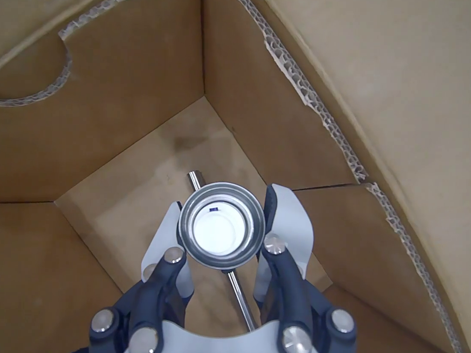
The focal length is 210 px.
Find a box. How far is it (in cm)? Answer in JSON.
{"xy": [156, 75], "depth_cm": 15.4}
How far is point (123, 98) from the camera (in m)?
0.155
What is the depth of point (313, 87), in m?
0.099
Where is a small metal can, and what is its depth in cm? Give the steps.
Pixel: (222, 221)
Edges: (211, 267), (232, 184)
Apparent span = √((232 - 211)² + (267 - 184)²) = 86 px
Physical span ≈ 3.9 cm
Distance from the camera = focal length × physical span / apparent span = 210 × 3.9 / 86 = 9.5 cm
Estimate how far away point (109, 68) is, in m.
0.120
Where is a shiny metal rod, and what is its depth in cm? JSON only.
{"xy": [195, 177], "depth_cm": 23.6}
